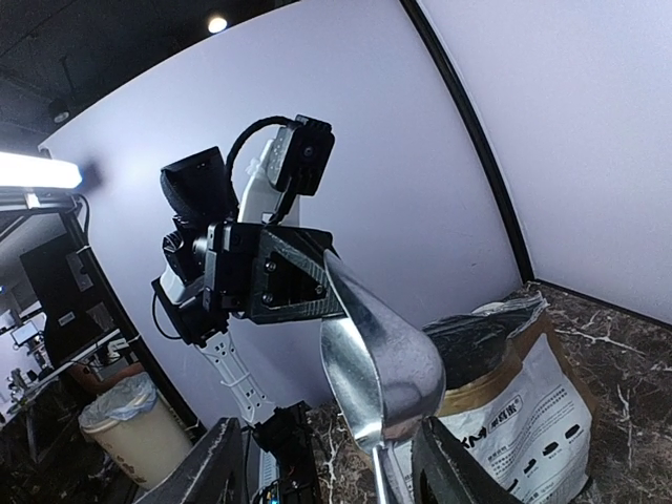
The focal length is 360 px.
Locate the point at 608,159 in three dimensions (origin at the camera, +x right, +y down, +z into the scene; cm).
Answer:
(51.8, -17.1, 50.5)

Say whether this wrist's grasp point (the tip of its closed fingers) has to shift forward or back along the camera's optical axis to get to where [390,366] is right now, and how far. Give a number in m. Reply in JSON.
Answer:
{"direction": "forward", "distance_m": 0.028}

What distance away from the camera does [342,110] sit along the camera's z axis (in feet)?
2.636

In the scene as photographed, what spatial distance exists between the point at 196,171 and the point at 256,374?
697 mm

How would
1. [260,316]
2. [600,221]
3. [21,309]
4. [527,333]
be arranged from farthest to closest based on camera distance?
[21,309], [600,221], [527,333], [260,316]

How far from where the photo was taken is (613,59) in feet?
1.275

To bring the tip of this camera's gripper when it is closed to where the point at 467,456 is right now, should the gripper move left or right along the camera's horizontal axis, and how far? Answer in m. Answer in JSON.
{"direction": "right", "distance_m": 0.032}

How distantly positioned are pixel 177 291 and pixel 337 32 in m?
0.697

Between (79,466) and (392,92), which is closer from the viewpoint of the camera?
(392,92)

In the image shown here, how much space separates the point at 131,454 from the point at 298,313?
2.582 feet

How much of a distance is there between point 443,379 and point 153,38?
395.5 cm

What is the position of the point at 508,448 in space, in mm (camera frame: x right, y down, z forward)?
(161, 173, 257)

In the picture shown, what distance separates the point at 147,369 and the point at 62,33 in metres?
3.063

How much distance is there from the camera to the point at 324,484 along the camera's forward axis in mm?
577

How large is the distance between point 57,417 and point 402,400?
4.445 m

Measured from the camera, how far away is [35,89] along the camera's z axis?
2370mm

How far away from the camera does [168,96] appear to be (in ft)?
2.400

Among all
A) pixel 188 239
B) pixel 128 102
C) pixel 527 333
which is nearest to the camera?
pixel 527 333

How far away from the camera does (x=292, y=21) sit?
747 mm

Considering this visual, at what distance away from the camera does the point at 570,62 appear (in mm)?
478

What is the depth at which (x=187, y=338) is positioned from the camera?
56.0 cm

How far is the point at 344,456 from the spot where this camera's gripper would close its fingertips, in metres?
0.646

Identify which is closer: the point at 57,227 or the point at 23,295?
the point at 57,227

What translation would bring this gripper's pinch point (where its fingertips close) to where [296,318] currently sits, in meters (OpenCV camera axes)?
(-0.019, -0.011, 0.125)

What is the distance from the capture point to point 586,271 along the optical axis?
68.9cm

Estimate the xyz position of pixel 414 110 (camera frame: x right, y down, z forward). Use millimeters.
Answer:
(219, -353, 833)
